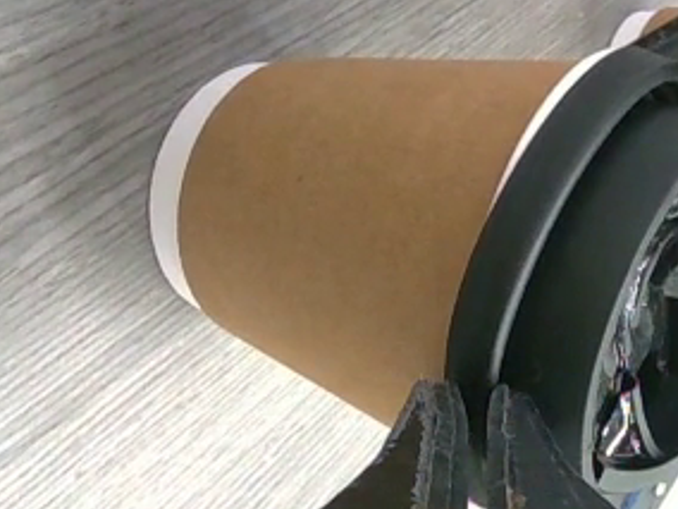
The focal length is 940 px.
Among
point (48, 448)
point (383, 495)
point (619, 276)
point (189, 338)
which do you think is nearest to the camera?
point (383, 495)

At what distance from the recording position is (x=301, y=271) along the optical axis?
0.178 meters

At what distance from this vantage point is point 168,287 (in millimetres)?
217

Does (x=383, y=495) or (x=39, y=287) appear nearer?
(x=383, y=495)

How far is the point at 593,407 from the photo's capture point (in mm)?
140

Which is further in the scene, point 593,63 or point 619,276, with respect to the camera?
point 593,63

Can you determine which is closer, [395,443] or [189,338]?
[395,443]

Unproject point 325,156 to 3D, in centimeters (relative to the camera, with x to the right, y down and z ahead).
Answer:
(-0.2, -1.8, 18.0)

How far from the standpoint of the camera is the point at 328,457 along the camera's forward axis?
0.279m

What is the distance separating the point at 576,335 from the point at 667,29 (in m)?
0.082

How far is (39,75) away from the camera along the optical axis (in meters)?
0.182

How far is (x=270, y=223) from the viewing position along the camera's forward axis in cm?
18.4

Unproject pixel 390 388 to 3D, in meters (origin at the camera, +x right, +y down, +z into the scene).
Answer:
(0.009, 0.024, 0.166)

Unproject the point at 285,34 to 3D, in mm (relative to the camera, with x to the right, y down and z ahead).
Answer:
(-12, -51, 226)

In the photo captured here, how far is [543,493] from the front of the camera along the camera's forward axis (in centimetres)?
9.2

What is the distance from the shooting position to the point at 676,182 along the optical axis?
14.5cm

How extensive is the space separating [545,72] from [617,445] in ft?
0.225

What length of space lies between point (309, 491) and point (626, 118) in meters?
0.164

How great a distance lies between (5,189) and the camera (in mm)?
183

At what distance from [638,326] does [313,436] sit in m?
0.131

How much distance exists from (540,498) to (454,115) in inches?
3.62

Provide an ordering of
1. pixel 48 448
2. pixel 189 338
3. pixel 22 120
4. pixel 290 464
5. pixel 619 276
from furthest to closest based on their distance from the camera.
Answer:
pixel 290 464 → pixel 189 338 → pixel 48 448 → pixel 22 120 → pixel 619 276

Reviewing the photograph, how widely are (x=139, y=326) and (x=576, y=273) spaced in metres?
0.108
